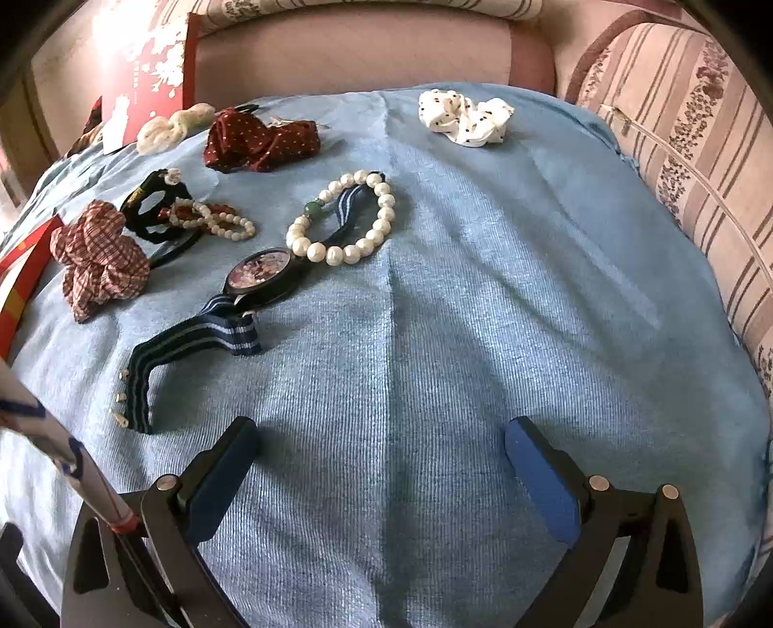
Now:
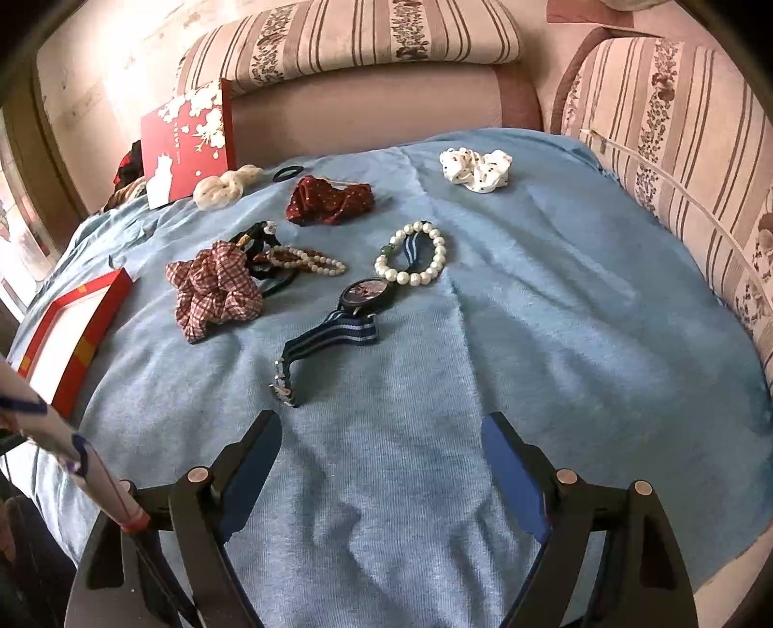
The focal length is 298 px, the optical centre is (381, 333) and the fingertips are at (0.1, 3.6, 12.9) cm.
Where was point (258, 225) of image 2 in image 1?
[155, 175]
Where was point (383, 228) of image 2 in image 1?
[320, 178]
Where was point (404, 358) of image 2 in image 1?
[289, 386]
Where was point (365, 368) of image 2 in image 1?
[232, 393]
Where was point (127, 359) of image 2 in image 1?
[37, 334]
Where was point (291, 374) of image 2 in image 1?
[151, 386]
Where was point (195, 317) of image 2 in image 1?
[75, 295]
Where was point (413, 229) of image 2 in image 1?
[354, 180]
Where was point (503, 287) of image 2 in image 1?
[470, 285]
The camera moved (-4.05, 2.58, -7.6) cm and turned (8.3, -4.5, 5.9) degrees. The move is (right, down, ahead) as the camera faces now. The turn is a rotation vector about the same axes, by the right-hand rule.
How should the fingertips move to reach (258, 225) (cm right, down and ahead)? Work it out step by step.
Same point in image 1: (155, 175)
Lens distortion: too large to triangulate
Depth: about 23.5 cm
Right of the camera: about -10.9 cm
Down from the camera: about -9.5 cm
Offset = (right, down, depth) - fingertips = (-10.9, -9.5, 23.5) - (0.1, 3.6, 12.9) = (-11.0, -13.1, 10.6) cm
Between the fingers? no
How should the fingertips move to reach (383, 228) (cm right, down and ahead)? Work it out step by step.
Same point in image 1: (320, 178)
Lens distortion: too large to triangulate
Depth: about 28.7 cm
Right of the camera: about 0.2 cm
Down from the camera: about -10.5 cm
Offset = (right, down, depth) - fingertips = (0.2, -10.5, 28.7) - (0.1, 3.6, 12.9) = (0.1, -14.1, 15.8) cm
Between the fingers? no
